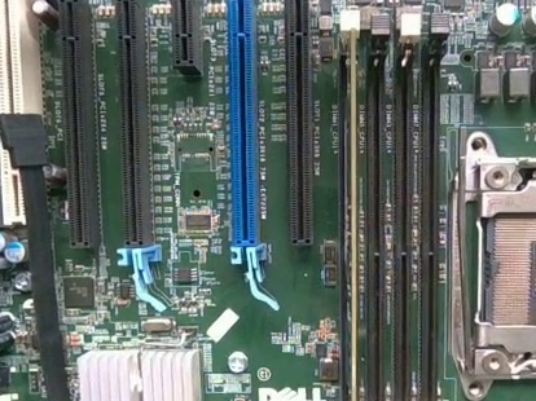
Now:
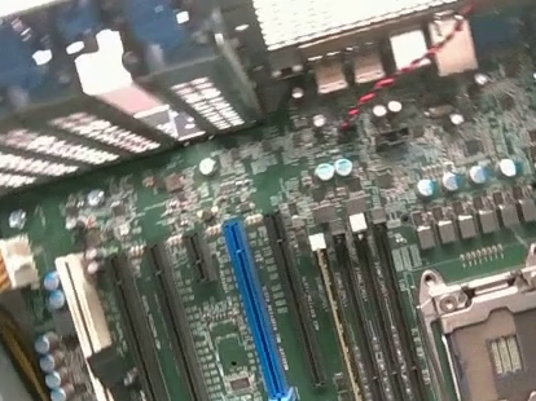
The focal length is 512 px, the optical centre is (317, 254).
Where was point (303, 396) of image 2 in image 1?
[276, 260]
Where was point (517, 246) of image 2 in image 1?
out of view
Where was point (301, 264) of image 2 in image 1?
[317, 82]
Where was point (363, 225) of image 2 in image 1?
[418, 31]
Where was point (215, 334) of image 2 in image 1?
[182, 149]
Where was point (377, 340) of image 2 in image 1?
[391, 209]
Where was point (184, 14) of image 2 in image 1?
out of view
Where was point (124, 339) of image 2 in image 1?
[61, 125]
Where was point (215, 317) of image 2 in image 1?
[188, 126]
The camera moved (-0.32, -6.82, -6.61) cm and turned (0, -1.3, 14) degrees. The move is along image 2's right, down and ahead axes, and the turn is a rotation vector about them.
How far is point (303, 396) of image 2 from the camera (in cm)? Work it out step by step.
Match in image 1: (276, 260)
Lens distortion: small
Corrected for the turn = (276, 260) rotated by (0, 1.3, -14) degrees = (290, 268)
Disparity in y = 268 - 396 = -128 px
Pixels from centre = 268 - 254 = 14 px
Depth = (focal length * move down - pixels from centre * move ahead) / disparity = (512 * (-6.82) - 14 * (-6.61)) / (-128) = (-3491.84 - (-92.54)) / (-128) = -3399.3 / (-128) = 26.6 cm
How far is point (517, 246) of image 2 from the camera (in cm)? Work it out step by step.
Match in image 1: out of view, so can't triangulate
Depth: about 25.6 cm
